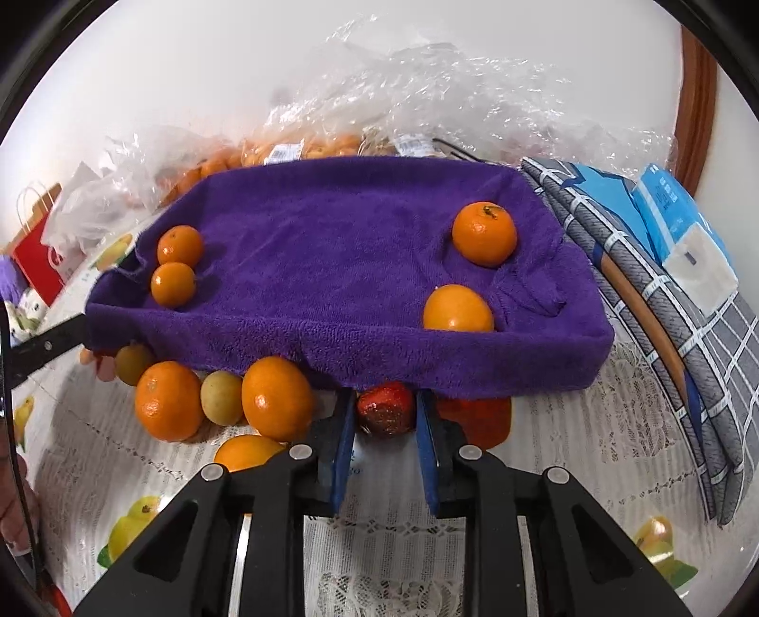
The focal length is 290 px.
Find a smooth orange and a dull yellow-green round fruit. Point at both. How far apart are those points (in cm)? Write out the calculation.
Smooth orange: at (458, 308), depth: about 12.3 cm
Dull yellow-green round fruit: at (221, 398), depth: about 11.0 cm
Difference in the image plane: about 11.0 cm
Depth difference = 12.3 - 11.0 = 1.3 cm
Straight-line distance = sqrt(difference in the image plane^2 + depth difference^2) = sqrt(11.0^2 + 1.3^2) = 11.1 cm
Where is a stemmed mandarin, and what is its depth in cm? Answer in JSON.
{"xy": [484, 239], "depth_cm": 16.3}
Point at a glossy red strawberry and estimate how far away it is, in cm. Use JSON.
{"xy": [384, 410], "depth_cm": 10.7}
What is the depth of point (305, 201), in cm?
24.7
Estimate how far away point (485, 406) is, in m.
0.125
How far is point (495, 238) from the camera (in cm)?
16.1
